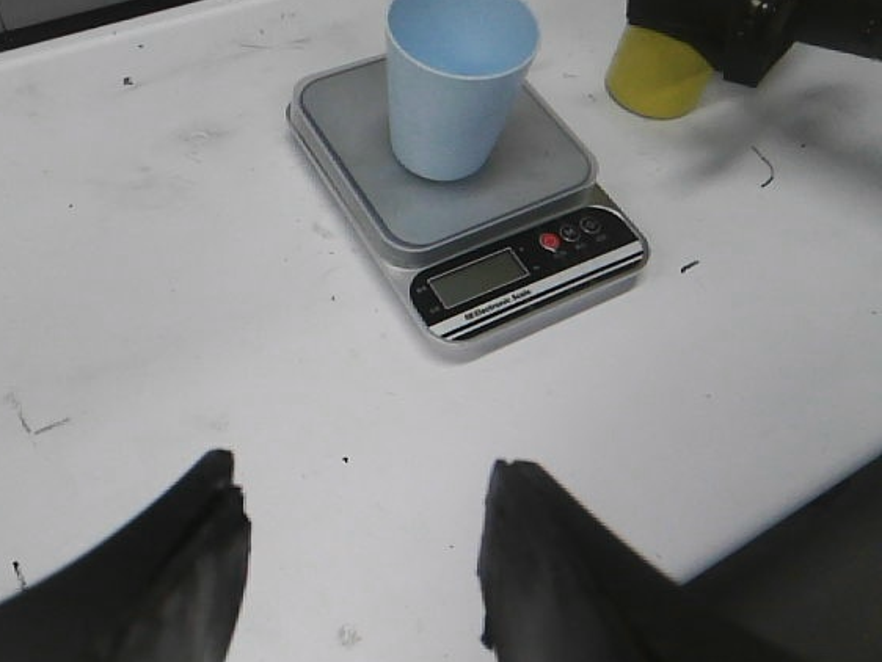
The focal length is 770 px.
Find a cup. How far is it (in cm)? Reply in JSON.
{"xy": [462, 46], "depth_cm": 40.7}
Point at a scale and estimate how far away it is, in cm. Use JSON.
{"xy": [496, 253], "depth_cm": 42.6}
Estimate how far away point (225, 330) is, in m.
0.41
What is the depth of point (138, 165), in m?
0.47
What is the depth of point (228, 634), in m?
0.11
